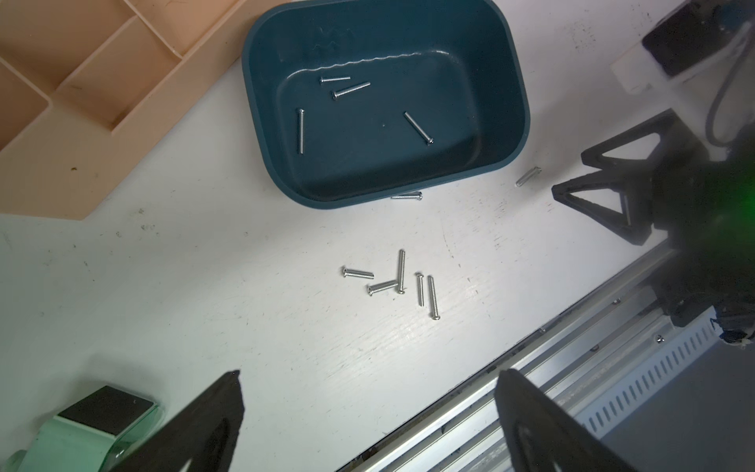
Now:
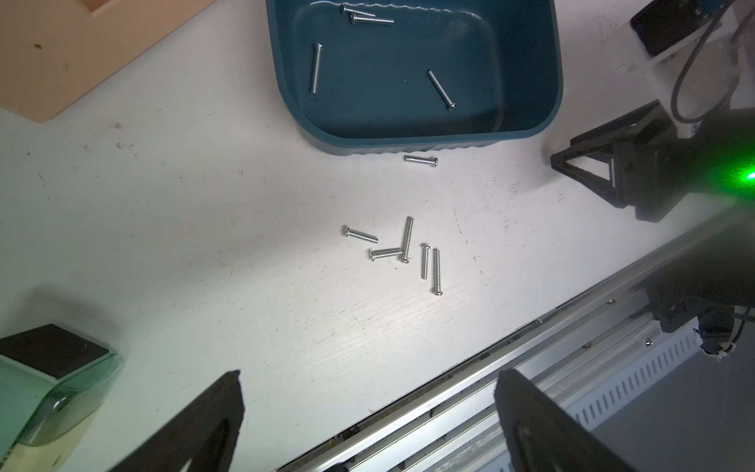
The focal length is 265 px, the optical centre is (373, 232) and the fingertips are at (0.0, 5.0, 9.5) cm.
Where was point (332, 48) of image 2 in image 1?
[313, 110]
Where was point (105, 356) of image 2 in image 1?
[151, 408]
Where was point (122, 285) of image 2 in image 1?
[159, 345]
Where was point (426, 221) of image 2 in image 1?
[417, 251]
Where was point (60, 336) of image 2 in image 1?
[114, 397]
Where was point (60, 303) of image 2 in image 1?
[111, 367]
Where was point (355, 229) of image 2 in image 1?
[352, 269]
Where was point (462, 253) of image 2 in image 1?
[456, 277]
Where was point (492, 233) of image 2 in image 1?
[484, 252]
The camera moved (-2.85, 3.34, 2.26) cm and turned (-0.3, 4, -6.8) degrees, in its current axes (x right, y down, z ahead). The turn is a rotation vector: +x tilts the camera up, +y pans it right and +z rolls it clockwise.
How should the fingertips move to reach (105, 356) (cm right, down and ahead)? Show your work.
Same point in image 1: (151, 408)
Lens distortion: small, but non-square pixels can throw off triangulation
Depth by eye ≈ 19.8 cm
Right of the camera ≈ -20.1 cm
Down from the camera ≈ 8.7 cm
From the fingertips = (right, down, depth) - fingertips = (-20.1, 8.7, 19.8) - (0.0, 5.0, 9.5) = (-20.1, 3.7, 10.3) cm
Between the fingers? no
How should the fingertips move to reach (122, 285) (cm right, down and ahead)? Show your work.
Same point in image 1: (159, 345)
Lens distortion: small, but non-square pixels can throw off triangulation
Depth by eye ≈ 21.2 cm
Right of the camera ≈ -20.1 cm
Down from the camera ≈ 3.9 cm
From the fingertips = (right, down, depth) - fingertips = (-20.1, 3.9, 21.2) - (0.0, 5.0, 9.5) = (-20.1, -1.1, 11.7) cm
Between the fingers? no
